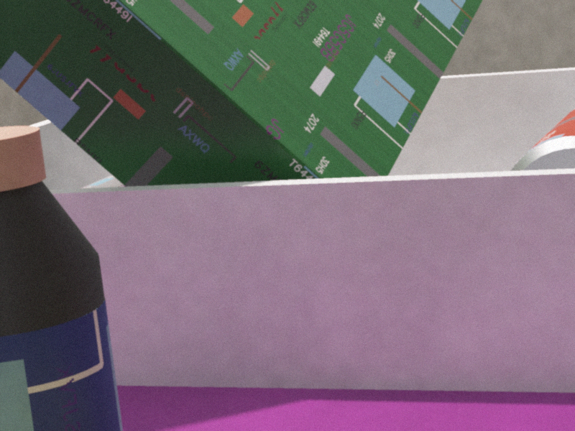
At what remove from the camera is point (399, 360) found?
19.72 inches

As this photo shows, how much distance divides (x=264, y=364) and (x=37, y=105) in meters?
0.130

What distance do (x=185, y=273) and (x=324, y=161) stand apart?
0.214ft

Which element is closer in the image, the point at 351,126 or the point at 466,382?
the point at 466,382

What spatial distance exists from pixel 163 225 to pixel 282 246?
4.6 cm

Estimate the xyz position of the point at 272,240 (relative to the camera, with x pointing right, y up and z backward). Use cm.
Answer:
(-0.5, -0.9, -50.8)

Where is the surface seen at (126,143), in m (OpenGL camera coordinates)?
(-0.060, 0.027, -0.536)

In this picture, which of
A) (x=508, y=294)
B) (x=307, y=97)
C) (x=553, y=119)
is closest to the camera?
(x=508, y=294)

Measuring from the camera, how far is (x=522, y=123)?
76.4cm

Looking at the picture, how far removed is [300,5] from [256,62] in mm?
51

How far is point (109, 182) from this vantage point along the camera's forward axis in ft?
2.372

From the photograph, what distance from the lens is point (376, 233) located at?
49.3cm

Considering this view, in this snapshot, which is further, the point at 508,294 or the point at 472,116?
the point at 472,116

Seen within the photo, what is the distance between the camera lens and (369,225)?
494 mm

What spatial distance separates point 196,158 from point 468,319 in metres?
0.118

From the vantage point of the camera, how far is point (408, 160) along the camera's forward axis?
790mm

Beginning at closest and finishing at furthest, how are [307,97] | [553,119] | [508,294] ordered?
[508,294] < [307,97] < [553,119]

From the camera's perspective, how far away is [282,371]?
51.8cm

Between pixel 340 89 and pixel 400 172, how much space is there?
242 mm

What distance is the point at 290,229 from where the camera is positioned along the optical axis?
1.654ft

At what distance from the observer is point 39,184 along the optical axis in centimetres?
37.5

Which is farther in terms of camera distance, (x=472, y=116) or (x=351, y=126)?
(x=472, y=116)

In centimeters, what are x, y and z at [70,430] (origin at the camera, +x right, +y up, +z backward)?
(-5.6, -5.5, -36.9)
